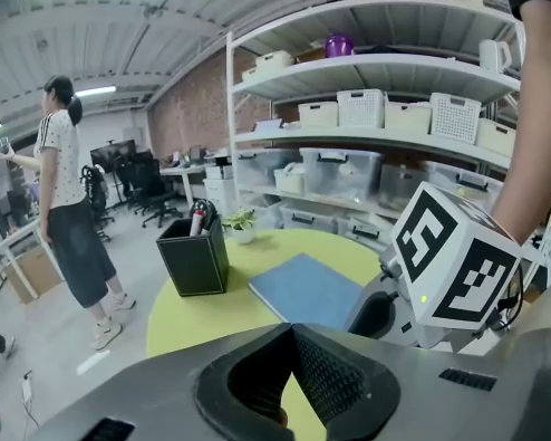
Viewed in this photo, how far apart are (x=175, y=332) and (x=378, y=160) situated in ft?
3.695

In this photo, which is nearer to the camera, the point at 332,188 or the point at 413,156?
the point at 332,188

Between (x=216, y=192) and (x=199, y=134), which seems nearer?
(x=216, y=192)

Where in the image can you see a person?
(70,201)

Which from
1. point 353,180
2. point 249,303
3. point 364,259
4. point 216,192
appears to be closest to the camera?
point 249,303

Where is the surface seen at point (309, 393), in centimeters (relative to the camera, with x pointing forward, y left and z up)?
(6.7, -1.8, -9.9)

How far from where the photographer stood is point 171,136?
342.5 cm

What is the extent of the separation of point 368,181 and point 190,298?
0.995m

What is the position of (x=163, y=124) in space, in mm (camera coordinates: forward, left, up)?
(3508, 2708, 2367)

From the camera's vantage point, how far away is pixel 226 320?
0.755ft

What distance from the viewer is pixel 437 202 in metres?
0.083

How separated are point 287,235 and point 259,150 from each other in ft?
3.040

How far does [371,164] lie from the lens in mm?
796

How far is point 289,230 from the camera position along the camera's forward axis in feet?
1.708

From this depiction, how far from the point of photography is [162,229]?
2283 millimetres

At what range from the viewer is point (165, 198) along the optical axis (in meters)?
2.403

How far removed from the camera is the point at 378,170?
949mm

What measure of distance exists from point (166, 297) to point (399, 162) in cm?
167.8
